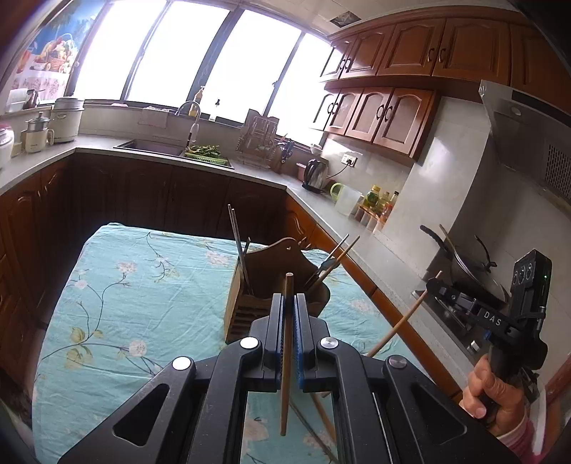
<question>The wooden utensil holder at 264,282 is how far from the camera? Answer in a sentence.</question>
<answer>Its depth is about 37.4 centimetres.</answer>
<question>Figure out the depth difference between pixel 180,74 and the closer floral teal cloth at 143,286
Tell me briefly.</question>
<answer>About 96.5 centimetres.</answer>
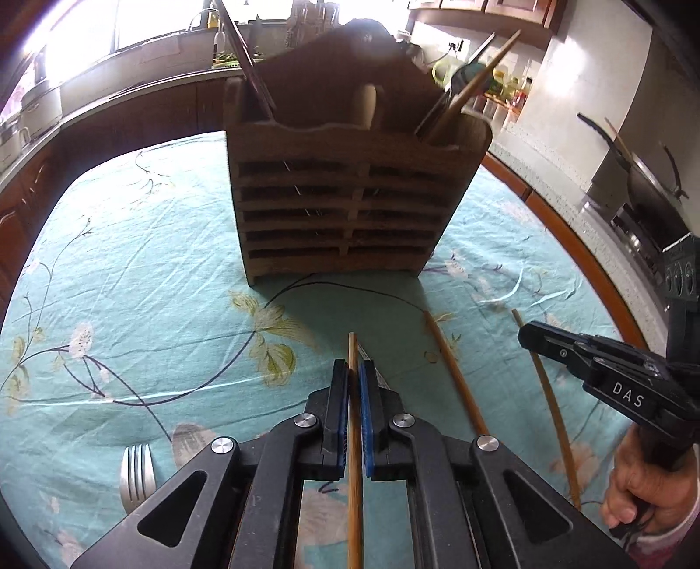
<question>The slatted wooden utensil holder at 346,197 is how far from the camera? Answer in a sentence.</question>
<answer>Its depth is about 15.5 centimetres.</answer>
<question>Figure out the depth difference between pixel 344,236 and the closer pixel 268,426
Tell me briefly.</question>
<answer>About 4.0 centimetres.</answer>
